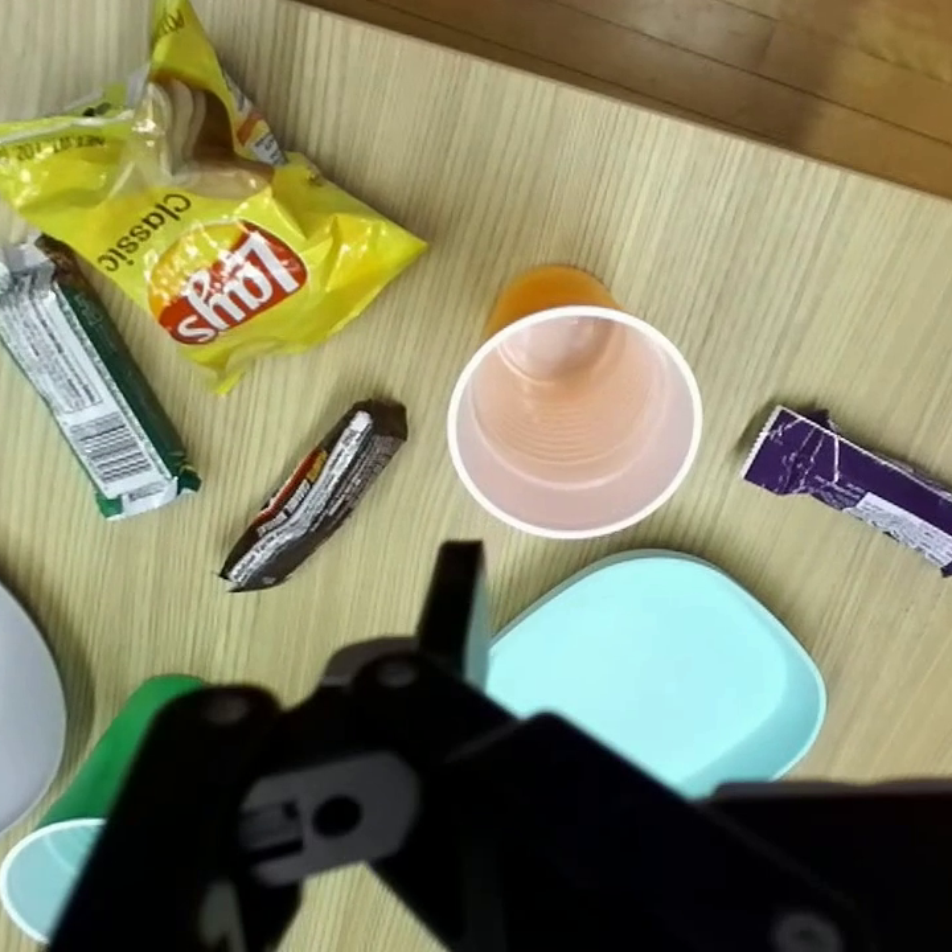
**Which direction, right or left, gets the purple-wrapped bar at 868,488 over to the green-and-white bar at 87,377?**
left

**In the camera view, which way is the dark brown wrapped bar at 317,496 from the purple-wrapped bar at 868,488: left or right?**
left

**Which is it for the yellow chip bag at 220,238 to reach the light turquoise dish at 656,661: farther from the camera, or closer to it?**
farther

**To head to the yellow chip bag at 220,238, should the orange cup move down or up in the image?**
up

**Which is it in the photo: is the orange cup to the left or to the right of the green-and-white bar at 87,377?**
right

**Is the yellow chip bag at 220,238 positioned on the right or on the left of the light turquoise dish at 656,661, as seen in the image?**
left

